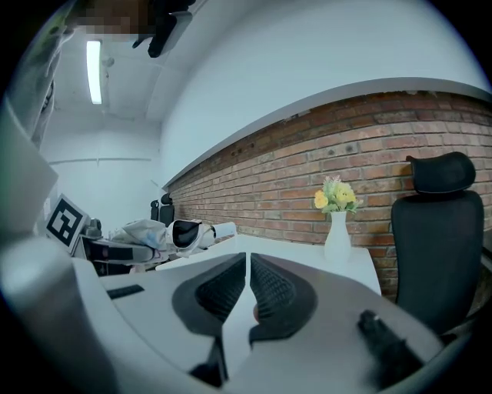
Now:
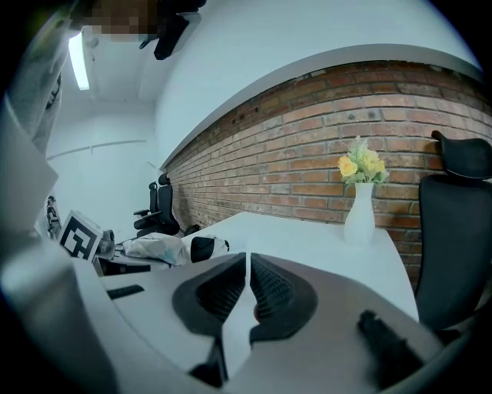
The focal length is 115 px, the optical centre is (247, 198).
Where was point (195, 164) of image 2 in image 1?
[197, 187]
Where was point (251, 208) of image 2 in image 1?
[247, 231]
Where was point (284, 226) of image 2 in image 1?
[275, 248]
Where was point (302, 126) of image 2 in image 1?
[289, 162]
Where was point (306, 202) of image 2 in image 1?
[294, 226]
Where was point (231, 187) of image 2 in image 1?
[230, 211]
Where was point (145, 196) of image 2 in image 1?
[146, 213]
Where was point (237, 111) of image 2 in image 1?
[236, 146]
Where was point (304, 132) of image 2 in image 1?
[291, 167]
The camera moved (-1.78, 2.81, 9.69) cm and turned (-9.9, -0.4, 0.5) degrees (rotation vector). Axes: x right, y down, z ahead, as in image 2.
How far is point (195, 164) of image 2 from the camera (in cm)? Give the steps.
Match in image 1: (197, 187)
Lens distortion: small
Corrected for the turn = (197, 187) rotated by (9.9, 0.4, -0.5) degrees = (196, 167)
Parallax in y = 167 - 164 = 3 px, too small to triangulate
Depth: about 117.3 cm
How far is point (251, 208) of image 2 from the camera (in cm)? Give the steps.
Match in image 1: (247, 231)
Lens distortion: small
Corrected for the turn = (247, 231) rotated by (9.9, 0.4, -0.5) degrees = (248, 210)
Parallax in x = 248 - 251 = -3 px, too small to triangulate
Depth: about 76.0 cm
